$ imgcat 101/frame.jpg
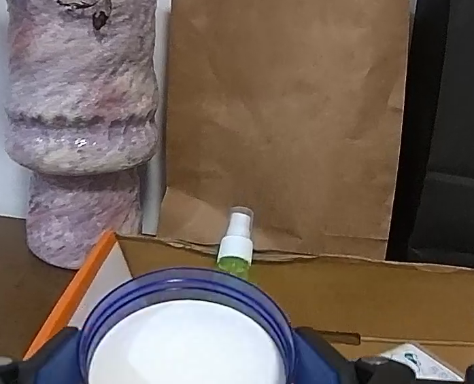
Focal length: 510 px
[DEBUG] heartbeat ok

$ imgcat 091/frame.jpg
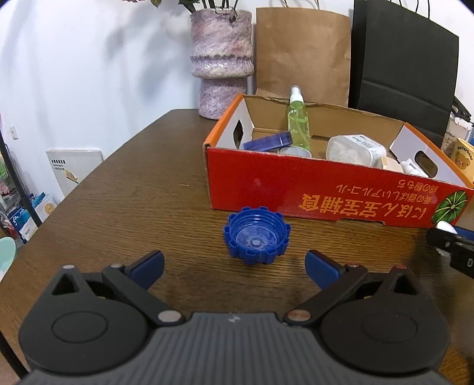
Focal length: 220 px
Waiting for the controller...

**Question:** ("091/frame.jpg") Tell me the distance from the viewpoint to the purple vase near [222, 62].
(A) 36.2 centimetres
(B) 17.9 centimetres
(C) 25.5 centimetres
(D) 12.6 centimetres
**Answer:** (A)

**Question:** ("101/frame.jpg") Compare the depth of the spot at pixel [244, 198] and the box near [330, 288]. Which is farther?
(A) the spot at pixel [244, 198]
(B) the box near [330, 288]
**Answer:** (A)

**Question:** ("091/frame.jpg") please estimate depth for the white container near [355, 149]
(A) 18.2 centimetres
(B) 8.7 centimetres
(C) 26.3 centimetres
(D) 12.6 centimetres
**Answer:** (C)

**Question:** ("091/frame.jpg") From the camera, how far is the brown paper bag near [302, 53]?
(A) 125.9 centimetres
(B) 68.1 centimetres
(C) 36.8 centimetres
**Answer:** (C)

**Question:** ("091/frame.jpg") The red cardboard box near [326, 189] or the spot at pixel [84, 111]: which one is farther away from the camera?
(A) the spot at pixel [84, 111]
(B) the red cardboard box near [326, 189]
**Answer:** (A)

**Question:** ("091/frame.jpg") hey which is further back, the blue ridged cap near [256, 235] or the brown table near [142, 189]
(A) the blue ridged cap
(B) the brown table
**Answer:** (B)

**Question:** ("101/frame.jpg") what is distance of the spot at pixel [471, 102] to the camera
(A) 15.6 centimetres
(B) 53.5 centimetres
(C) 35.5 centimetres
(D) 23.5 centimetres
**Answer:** (C)

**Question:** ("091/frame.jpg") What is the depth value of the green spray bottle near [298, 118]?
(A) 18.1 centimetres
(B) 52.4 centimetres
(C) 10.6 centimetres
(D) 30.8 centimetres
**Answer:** (D)

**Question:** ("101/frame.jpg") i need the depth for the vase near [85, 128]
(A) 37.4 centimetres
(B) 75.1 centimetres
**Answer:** (A)

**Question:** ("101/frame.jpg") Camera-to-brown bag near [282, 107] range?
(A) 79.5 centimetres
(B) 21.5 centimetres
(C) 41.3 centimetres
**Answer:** (C)

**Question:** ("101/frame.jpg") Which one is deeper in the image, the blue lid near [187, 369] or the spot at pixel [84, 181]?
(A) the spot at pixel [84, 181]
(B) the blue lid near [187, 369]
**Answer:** (A)

